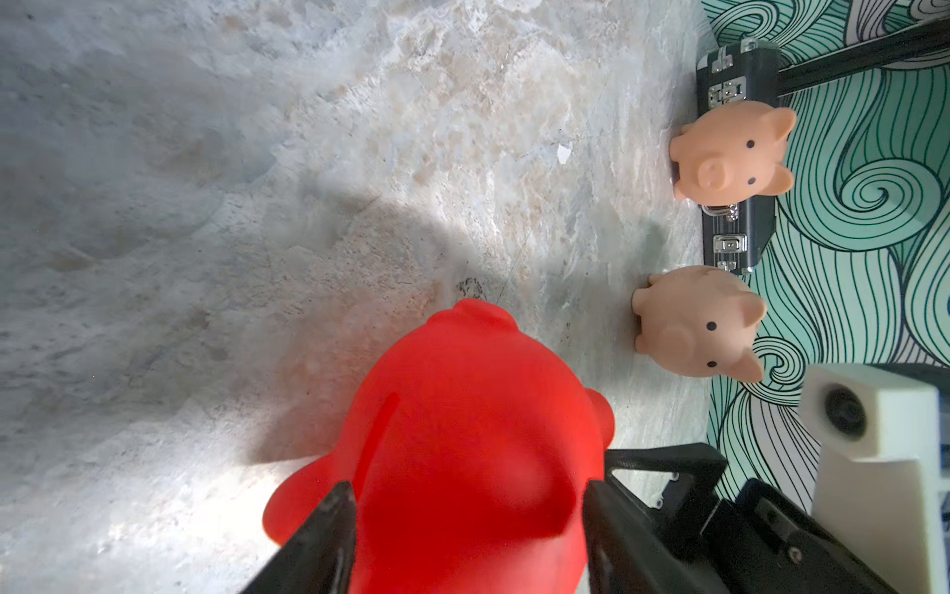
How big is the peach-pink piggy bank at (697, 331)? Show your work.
Real size ≈ 10.3 cm
Edge pixels: (696, 376), (700, 266)
Size in the image = √((700 - 696)² + (376 - 266)²) = 110 px
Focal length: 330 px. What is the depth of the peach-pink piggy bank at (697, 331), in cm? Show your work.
Depth = focal length · real size / size in the image = 330 · 10.3 / 110 = 30.9 cm
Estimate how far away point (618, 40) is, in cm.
31.2
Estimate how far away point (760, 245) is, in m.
0.526
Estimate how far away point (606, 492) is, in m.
0.087
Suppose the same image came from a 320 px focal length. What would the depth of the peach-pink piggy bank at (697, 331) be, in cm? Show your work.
Depth = focal length · real size / size in the image = 320 · 10.3 / 110 = 30.0 cm
